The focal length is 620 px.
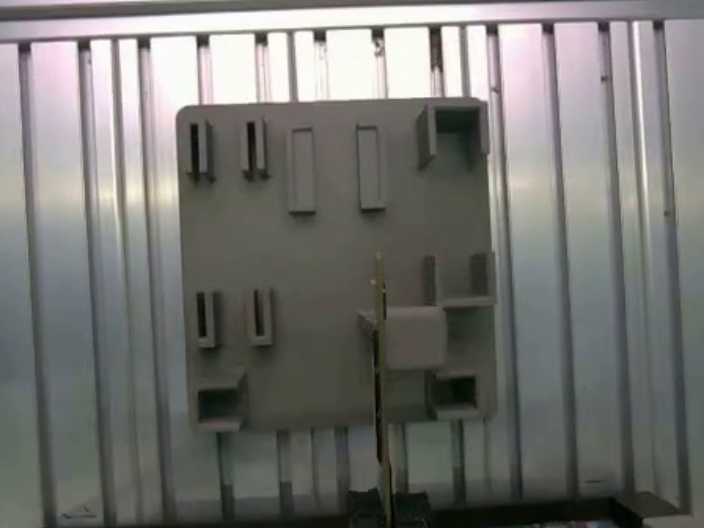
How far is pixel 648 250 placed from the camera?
434 millimetres

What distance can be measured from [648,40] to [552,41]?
6.7 centimetres

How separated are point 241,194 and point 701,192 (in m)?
0.321

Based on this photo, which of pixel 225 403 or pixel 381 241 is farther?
pixel 381 241

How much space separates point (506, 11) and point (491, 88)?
0.177ft

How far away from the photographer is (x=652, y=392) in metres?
0.430

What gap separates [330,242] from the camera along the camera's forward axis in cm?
41.5

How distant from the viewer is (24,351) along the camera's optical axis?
41.1 cm

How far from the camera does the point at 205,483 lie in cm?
41.4

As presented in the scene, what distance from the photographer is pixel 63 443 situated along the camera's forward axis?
0.410 meters

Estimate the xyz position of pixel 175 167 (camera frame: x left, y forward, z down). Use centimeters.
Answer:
(11.9, 42.1, -6.5)

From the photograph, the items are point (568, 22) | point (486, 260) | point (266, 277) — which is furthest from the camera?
point (568, 22)

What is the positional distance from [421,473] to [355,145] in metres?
0.227

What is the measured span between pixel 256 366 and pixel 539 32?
0.301m

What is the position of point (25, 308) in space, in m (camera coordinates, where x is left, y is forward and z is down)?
(0.218, 0.412, 0.030)

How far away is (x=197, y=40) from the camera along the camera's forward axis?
42.7cm

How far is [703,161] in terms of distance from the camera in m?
0.438

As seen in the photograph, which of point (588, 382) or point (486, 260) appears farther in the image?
point (588, 382)

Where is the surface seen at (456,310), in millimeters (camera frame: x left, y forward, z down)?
(-70, 419, 31)

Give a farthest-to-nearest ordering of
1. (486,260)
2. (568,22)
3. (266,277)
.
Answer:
(568,22) → (266,277) → (486,260)

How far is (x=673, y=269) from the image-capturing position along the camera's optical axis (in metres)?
0.434

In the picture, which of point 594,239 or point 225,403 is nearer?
point 225,403

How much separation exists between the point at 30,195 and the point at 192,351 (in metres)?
0.153
